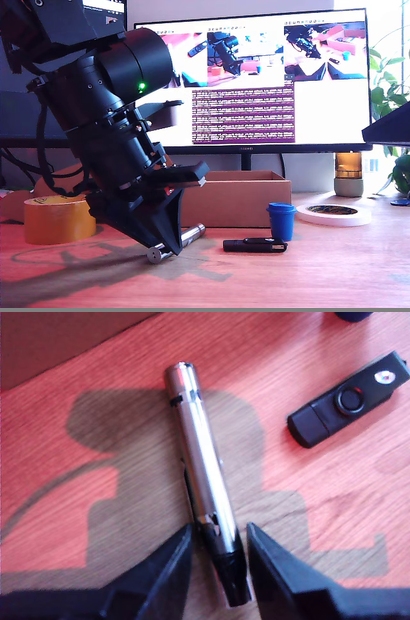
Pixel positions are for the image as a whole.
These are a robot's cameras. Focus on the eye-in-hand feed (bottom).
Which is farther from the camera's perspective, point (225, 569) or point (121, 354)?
point (121, 354)

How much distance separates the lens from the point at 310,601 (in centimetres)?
6.5

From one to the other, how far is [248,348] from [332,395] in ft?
0.163

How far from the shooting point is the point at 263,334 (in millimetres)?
155

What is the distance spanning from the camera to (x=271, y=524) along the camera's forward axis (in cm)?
14.2

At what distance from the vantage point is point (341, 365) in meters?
0.156

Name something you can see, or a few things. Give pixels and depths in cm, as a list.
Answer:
- laser pointer (200, 463): 12.8 cm

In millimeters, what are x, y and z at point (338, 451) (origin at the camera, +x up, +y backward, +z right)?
(11, -150, 65)

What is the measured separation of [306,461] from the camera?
0.147 m

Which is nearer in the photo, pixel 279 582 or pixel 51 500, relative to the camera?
pixel 279 582

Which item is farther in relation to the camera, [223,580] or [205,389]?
[205,389]

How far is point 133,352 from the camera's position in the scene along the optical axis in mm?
148

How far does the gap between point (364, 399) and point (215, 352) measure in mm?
78

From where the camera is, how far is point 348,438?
151 mm

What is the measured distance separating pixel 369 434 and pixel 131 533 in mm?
131

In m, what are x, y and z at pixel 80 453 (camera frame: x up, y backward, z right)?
(0.009, -0.139, -0.063)

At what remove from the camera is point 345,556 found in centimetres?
14.3

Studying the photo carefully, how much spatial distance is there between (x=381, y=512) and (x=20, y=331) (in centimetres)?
18.0
